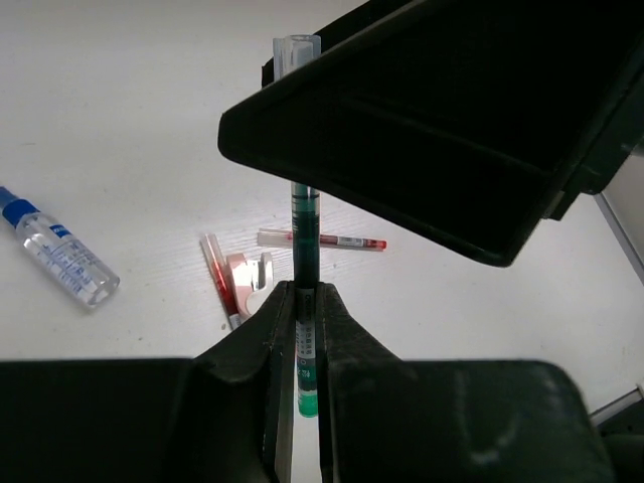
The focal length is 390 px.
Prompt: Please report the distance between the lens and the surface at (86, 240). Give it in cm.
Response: Approx. 35 cm

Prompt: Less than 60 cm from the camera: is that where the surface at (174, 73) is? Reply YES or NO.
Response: YES

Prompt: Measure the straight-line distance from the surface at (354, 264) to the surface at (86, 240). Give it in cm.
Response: Approx. 26 cm

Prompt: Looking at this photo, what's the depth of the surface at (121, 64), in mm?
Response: Approx. 425 mm

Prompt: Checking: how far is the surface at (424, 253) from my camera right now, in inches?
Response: Approx. 18 in

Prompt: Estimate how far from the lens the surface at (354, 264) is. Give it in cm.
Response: Approx. 42 cm

